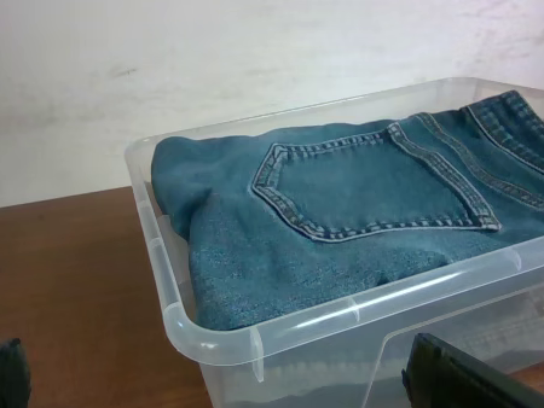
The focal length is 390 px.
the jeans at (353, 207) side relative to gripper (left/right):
Right.
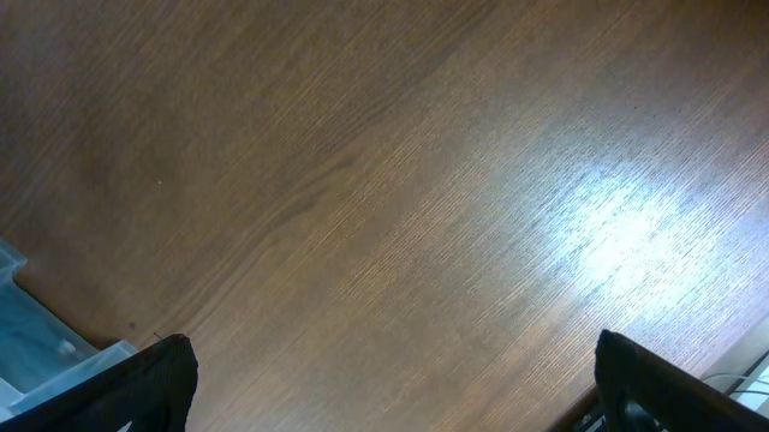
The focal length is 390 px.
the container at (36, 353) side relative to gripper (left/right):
Left.
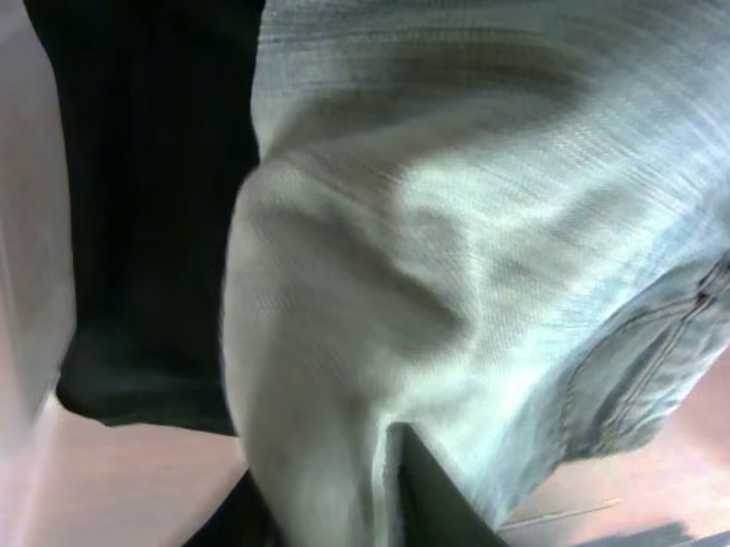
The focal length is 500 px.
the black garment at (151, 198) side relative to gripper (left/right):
Left.
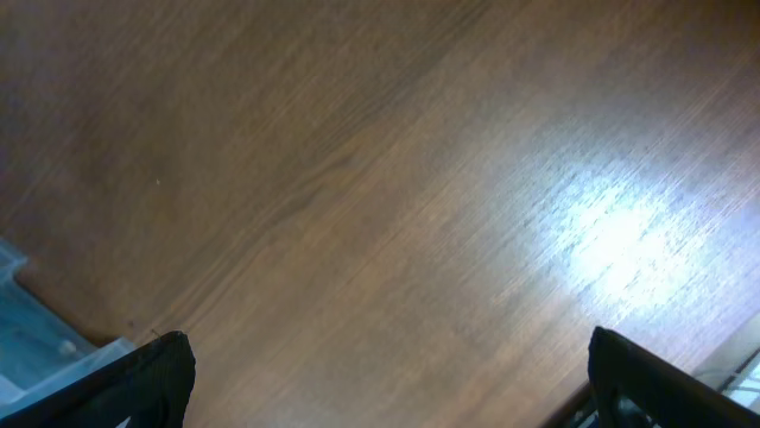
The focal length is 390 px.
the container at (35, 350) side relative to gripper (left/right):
Left.
